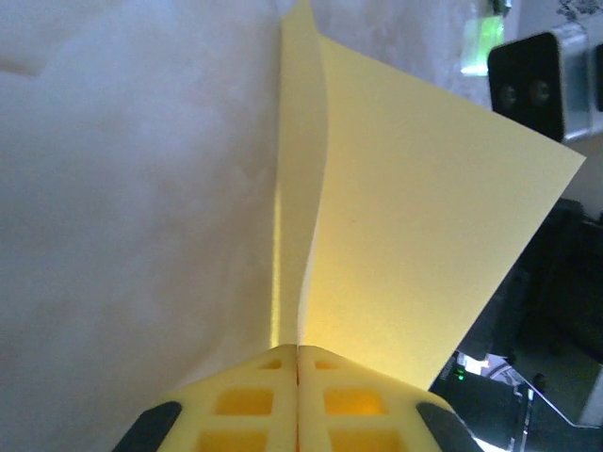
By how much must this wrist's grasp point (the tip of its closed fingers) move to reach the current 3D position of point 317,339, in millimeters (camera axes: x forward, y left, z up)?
(18, -6, 1)

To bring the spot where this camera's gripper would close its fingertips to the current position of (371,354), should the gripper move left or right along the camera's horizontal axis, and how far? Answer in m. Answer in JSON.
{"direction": "right", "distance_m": 0.022}

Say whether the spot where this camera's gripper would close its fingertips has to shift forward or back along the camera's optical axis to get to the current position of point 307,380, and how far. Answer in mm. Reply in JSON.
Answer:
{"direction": "back", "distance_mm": 22}

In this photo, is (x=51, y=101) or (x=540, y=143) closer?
(x=51, y=101)

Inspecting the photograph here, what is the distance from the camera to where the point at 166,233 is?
83mm

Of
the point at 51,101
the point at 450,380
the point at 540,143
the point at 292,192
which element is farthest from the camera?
the point at 450,380

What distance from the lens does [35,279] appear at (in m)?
0.063

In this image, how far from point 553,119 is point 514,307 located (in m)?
0.071

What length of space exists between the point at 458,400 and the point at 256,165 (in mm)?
367

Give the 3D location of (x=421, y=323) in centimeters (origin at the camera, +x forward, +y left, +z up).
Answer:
(10.6, -3.6, -2.7)

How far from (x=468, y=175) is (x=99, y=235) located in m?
0.088

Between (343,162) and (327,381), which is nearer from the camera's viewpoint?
(327,381)

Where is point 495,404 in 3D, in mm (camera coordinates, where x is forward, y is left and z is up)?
(352, -192, -168)

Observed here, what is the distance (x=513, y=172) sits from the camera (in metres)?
0.093

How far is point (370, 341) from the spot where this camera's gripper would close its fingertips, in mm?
26

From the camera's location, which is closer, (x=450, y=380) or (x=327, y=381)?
(x=327, y=381)

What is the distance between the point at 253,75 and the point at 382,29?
0.284 ft

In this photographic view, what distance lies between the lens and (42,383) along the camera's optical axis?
67mm

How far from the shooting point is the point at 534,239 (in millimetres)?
135

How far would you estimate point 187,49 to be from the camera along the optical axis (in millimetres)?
81

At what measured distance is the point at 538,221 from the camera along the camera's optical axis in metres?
0.095

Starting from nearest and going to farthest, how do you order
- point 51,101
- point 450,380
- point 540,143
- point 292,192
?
1. point 51,101
2. point 540,143
3. point 292,192
4. point 450,380

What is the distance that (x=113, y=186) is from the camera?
0.072 m

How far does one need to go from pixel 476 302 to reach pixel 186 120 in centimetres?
8.9

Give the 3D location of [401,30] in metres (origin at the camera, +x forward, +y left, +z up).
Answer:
(0.173, -0.050, 0.093)

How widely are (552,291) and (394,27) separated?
127mm

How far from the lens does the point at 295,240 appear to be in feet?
0.373
